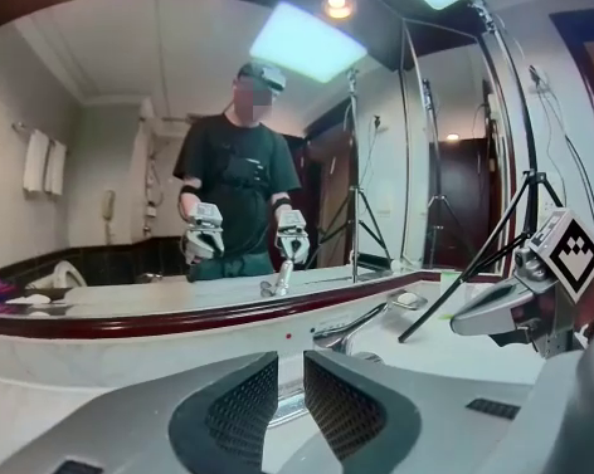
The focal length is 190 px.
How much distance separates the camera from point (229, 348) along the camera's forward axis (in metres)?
0.27

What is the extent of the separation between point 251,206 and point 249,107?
0.44 meters

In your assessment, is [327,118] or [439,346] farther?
[327,118]

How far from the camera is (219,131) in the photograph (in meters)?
0.74

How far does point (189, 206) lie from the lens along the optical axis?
2.175 ft

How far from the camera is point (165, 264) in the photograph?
169.0cm

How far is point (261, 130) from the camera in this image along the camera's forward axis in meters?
0.81

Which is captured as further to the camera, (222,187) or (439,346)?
(222,187)

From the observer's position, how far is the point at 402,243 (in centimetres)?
88.6

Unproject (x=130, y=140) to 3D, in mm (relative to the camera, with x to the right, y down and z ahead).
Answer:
(-1327, -823, 1154)

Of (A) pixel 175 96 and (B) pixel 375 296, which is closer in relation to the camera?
(B) pixel 375 296

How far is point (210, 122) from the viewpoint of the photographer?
732 mm

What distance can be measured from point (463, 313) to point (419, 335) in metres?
0.29

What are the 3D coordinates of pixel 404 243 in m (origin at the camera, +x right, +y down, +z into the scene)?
(0.534, 0.023, 0.877)

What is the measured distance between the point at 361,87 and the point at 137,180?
185.0 centimetres

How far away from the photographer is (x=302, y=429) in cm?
17.6

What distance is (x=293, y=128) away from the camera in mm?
1716

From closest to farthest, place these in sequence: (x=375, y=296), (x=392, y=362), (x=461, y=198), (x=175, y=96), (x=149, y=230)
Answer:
(x=392, y=362), (x=375, y=296), (x=461, y=198), (x=175, y=96), (x=149, y=230)

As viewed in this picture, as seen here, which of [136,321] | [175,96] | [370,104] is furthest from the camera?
[175,96]

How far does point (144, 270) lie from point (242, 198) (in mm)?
1409

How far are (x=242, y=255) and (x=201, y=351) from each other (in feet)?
2.00

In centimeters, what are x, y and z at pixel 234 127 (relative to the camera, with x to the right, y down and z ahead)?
(-26.7, -48.6, 76.1)

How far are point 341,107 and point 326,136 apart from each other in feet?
0.96
